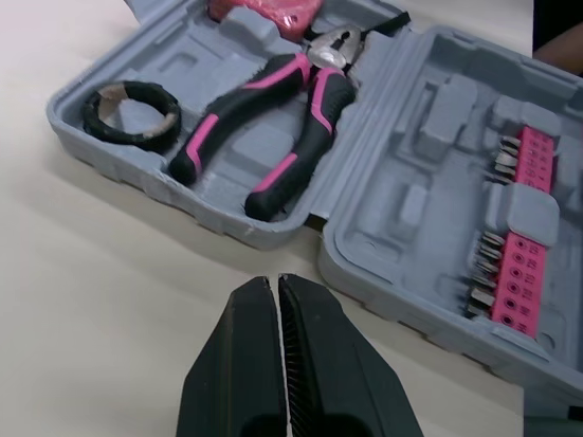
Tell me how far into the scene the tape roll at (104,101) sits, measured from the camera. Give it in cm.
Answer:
18.9 cm
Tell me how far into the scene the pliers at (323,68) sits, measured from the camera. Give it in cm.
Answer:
21.4 cm
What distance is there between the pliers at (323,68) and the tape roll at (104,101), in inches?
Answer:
4.3 in
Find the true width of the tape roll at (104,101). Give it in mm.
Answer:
43 mm
